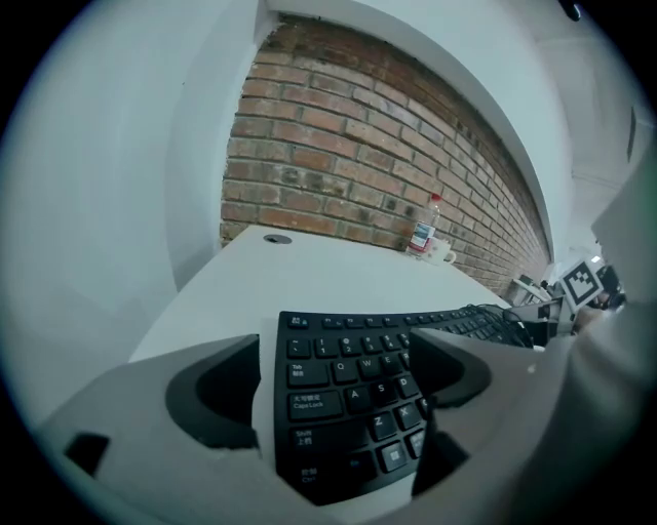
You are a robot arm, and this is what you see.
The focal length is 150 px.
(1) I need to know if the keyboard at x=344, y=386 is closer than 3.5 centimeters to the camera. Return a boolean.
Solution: False
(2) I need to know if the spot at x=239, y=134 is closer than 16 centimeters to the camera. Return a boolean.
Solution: False
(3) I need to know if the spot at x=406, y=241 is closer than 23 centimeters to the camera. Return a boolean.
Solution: False
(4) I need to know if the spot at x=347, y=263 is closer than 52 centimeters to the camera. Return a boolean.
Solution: True
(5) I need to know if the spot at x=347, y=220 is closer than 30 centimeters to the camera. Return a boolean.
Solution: False
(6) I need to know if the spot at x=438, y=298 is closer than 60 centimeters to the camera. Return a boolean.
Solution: True
